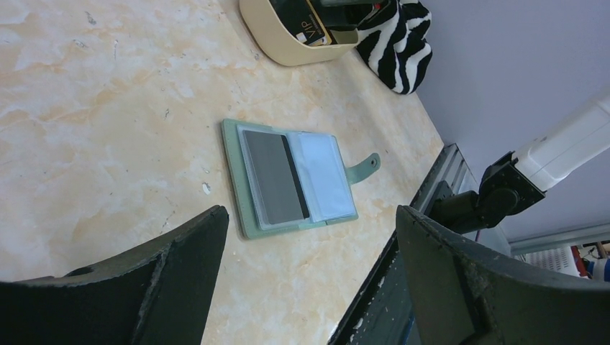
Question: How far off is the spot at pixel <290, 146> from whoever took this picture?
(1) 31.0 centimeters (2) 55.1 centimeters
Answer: 1

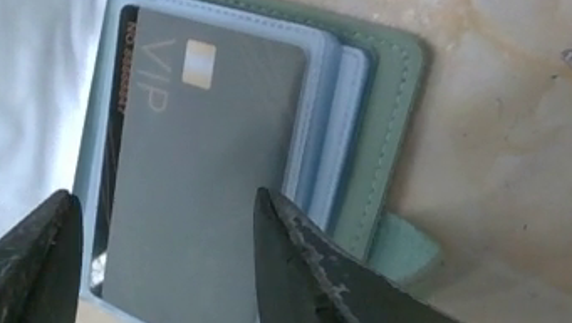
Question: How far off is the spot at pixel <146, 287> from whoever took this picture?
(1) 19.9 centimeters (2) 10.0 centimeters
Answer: 1

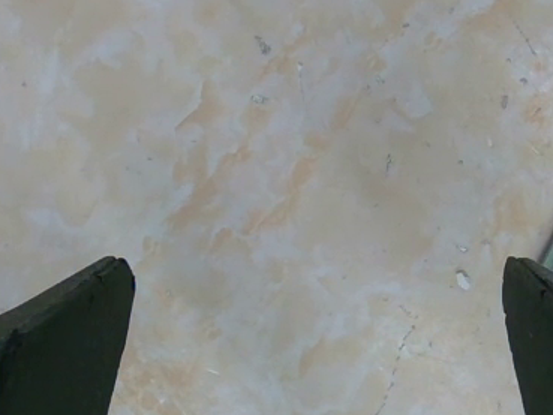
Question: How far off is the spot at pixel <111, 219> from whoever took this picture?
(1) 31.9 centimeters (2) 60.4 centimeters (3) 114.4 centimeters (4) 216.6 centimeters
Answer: 1

